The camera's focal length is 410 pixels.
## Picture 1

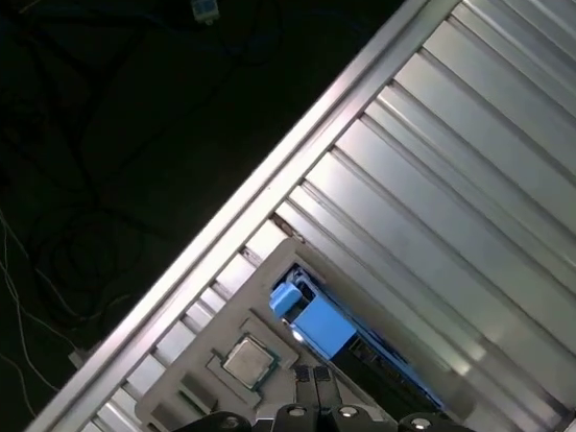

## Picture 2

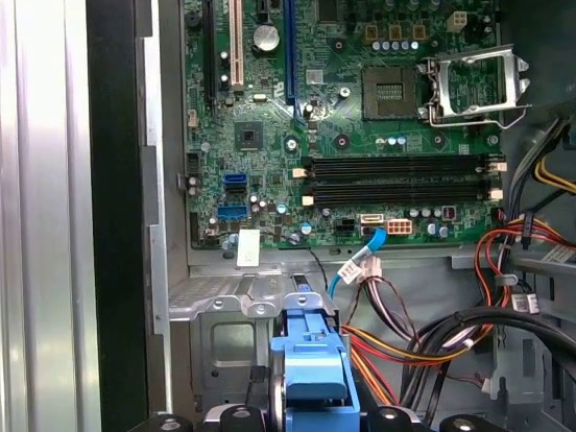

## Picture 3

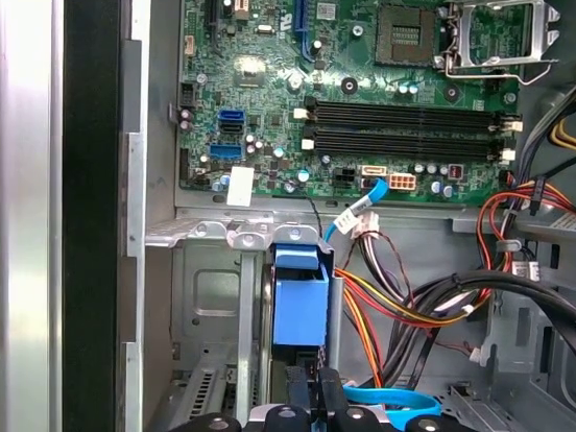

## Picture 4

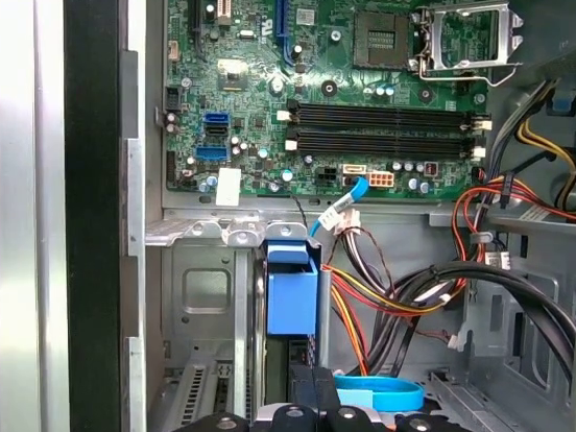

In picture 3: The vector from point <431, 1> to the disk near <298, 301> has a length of 249 millimetres.
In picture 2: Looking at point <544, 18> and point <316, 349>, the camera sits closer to point <316, 349>.
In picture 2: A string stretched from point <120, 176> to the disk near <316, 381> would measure 106 millimetres.
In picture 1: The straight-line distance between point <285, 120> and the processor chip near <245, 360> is 971 millimetres.
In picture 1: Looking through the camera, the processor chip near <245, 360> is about 339 millimetres away.
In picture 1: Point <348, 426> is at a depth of 102 millimetres.
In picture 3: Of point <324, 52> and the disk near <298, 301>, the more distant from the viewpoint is point <324, 52>.
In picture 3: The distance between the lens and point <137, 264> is 149 millimetres.
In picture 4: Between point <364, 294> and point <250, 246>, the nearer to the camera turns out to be point <250, 246>.
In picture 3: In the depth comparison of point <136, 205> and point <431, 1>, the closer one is point <136, 205>.
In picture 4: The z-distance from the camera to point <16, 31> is 303 millimetres.
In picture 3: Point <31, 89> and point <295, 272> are 268 millimetres apart.
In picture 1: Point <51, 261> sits 1219 millimetres from the camera.
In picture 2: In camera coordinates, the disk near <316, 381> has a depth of 116 millimetres.
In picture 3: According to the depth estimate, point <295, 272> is 163 millimetres from the camera.
